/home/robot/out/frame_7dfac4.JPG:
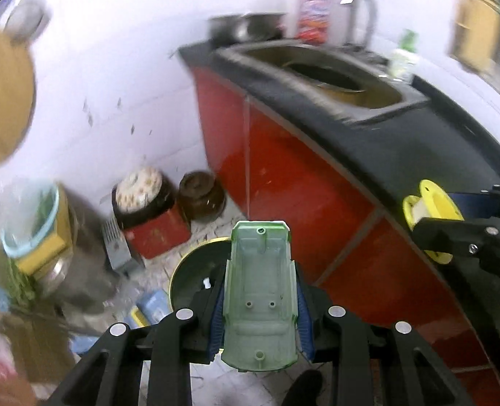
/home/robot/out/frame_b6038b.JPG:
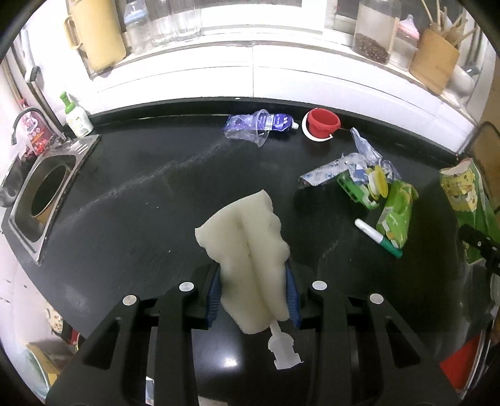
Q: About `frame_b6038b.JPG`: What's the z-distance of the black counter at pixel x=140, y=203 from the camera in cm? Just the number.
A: 28.9
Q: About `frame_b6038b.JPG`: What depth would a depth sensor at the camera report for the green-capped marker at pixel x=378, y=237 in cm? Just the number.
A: 23.8
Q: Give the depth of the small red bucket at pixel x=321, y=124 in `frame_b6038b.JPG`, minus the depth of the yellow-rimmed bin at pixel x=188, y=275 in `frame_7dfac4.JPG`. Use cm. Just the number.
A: -18.5
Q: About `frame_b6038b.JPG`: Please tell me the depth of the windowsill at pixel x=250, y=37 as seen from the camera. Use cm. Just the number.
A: 26.2
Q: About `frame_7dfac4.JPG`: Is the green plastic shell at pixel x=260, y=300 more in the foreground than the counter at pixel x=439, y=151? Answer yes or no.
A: Yes
